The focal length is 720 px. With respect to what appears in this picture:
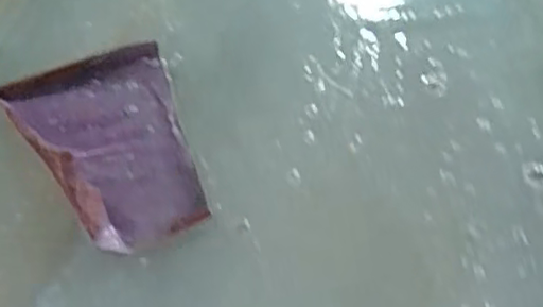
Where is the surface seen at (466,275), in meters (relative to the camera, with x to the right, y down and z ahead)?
(0.142, 0.090, 0.545)

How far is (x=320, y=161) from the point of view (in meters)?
0.600

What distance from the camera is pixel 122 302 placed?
1.636 feet

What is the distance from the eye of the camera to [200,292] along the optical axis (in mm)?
510

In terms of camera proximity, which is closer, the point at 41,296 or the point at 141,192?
the point at 41,296

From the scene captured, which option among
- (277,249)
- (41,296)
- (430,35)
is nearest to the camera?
(41,296)

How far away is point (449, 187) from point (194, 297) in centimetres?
22.4

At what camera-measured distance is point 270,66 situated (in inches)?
25.63

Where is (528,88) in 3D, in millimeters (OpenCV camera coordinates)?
(229, -58, 667)

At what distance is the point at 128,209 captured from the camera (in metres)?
0.552

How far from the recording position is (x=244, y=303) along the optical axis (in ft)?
1.677

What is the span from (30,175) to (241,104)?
191 millimetres

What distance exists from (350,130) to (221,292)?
198 millimetres

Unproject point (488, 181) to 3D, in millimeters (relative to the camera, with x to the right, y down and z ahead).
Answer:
(174, 22, 599)

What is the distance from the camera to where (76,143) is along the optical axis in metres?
0.587

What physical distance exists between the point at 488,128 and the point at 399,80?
3.47 inches

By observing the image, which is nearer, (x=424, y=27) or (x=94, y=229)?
(x=94, y=229)

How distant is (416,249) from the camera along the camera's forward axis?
55.1 centimetres

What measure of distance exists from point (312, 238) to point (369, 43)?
0.239m

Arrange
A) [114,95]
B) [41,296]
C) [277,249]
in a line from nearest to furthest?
[41,296]
[277,249]
[114,95]

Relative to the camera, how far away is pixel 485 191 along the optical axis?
0.592m

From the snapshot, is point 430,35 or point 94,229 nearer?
point 94,229

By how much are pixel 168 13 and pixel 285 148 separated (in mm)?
181
